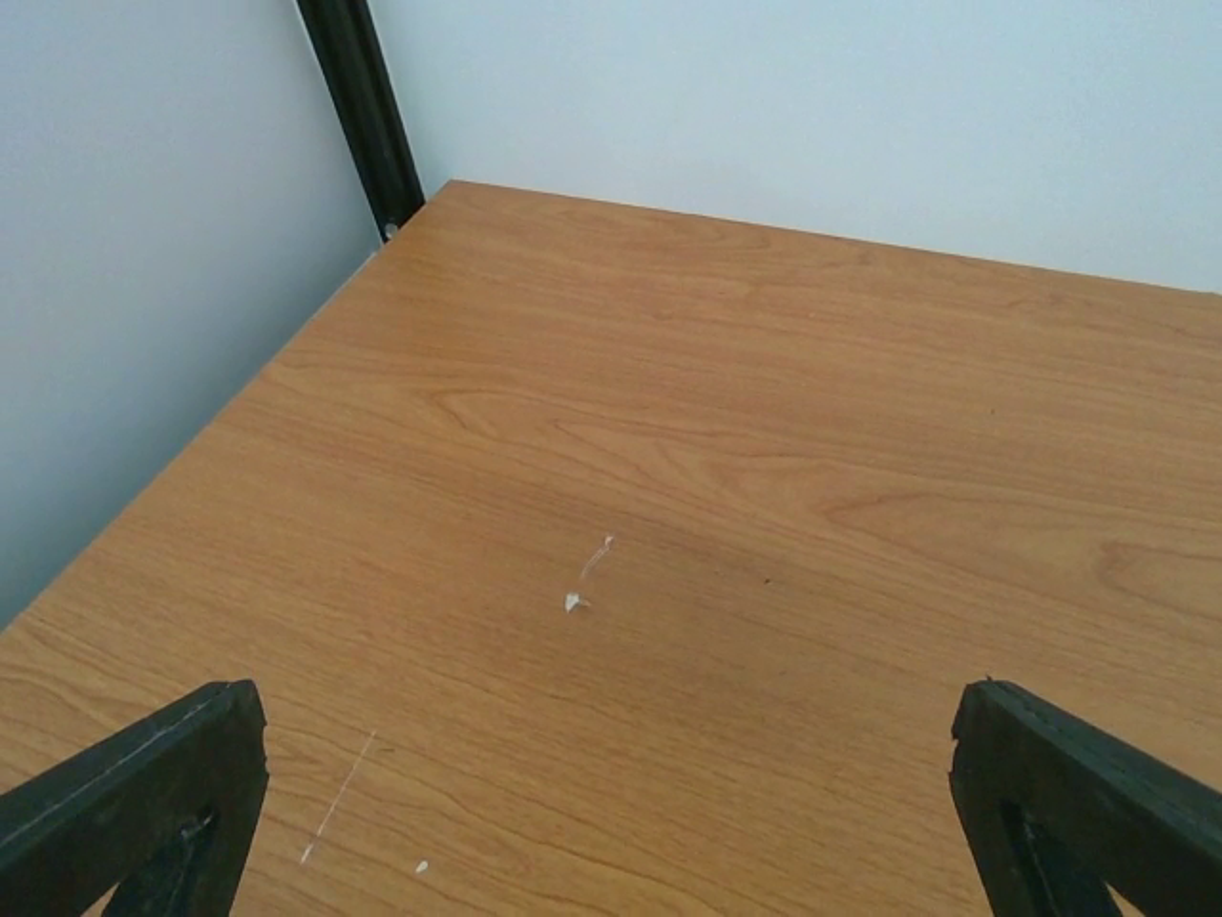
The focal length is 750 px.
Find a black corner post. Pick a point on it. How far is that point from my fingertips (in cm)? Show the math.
Where the fingertips would meet: pixel (609, 731), depth ≈ 9.5 cm
Black corner post: pixel (340, 29), depth ≈ 45.0 cm
Forward = object depth − fingertip depth = 45.0 − 9.5 = 35.5 cm
Right of the fingertips ≈ -16.1 cm
Down from the fingertips ≈ -29.8 cm
Straight-line distance = √(forward² + right² + down²) = √(35.5² + (-16.1)² + (-29.8)²) = 49.1 cm
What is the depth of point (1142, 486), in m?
0.318
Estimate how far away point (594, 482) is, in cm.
34.1
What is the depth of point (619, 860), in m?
0.237
